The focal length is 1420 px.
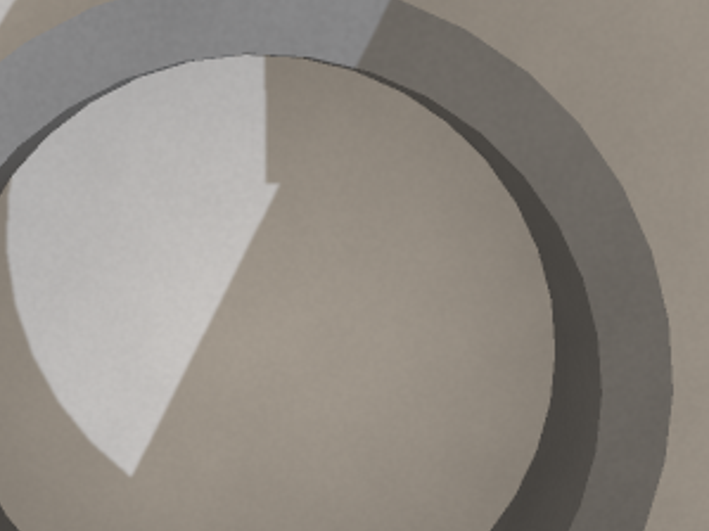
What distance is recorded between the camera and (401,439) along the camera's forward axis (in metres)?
0.182

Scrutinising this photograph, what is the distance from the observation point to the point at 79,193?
6.87 inches

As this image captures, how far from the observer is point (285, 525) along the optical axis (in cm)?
18.2

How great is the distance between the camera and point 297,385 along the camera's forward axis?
180 mm
